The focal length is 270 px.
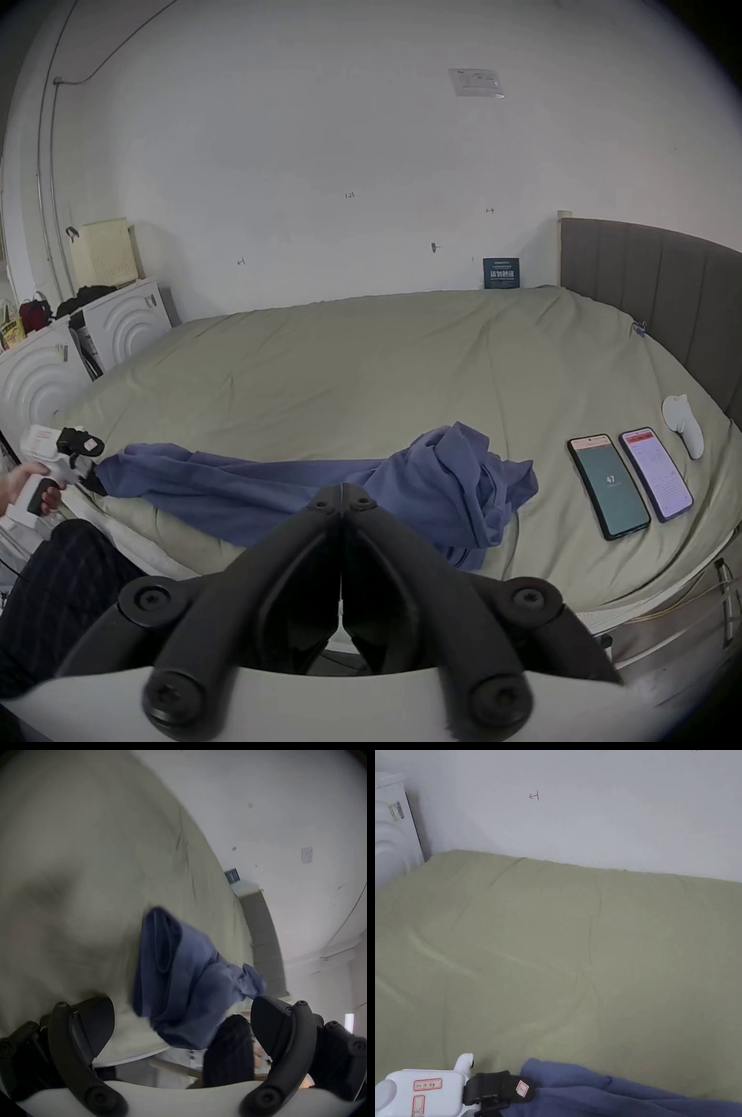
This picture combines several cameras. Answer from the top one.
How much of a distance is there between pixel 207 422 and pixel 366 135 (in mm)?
1257

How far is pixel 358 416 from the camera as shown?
0.452 m

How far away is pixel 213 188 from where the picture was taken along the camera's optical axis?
1.081 metres

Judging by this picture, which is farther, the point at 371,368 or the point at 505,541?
the point at 371,368

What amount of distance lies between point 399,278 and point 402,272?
0.098 ft

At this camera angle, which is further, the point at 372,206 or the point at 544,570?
the point at 372,206

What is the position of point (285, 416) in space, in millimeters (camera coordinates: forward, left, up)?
(470, 152, -82)

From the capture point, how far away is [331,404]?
1.591 ft

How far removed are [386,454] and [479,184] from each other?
3.867 feet

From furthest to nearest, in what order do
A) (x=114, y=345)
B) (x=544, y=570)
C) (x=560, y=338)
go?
(x=114, y=345) > (x=560, y=338) > (x=544, y=570)

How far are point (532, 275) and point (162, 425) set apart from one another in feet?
4.854

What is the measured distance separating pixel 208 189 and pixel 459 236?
1.311m

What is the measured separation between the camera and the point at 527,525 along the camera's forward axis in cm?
24.2

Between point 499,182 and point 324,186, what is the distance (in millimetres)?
778

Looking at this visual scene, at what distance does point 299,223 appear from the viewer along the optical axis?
3.775 feet

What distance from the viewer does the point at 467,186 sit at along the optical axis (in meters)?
0.969

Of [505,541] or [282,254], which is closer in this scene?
[505,541]

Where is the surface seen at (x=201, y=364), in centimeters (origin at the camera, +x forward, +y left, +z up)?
(73.9, 52.2, 2.1)

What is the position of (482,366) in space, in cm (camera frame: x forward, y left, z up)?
(52.7, -22.6, 0.8)

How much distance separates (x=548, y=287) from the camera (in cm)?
94.4

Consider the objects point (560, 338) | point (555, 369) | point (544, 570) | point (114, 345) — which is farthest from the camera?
point (114, 345)

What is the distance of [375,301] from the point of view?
1.068 metres

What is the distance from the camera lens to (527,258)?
1.070 meters
